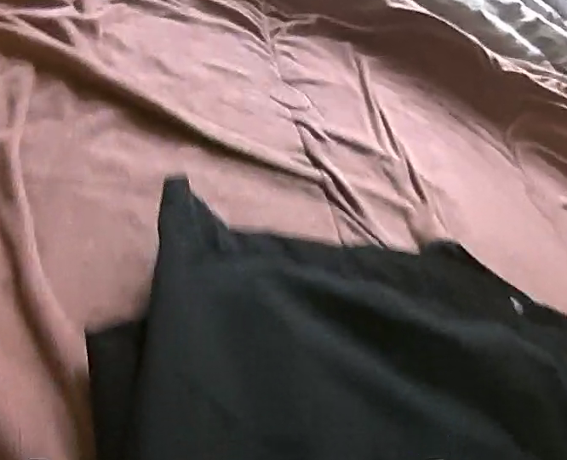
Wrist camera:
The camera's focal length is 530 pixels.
The camera sees pixel (182, 85) at a depth of 0.431 meters.
The distance between the lens and pixel (481, 308) is 0.341 meters.
The estimated depth of pixel (506, 304) from the camera is 0.370 meters.
Between pixel (86, 307) and pixel (440, 382), the one that comes first in depth is pixel (86, 307).
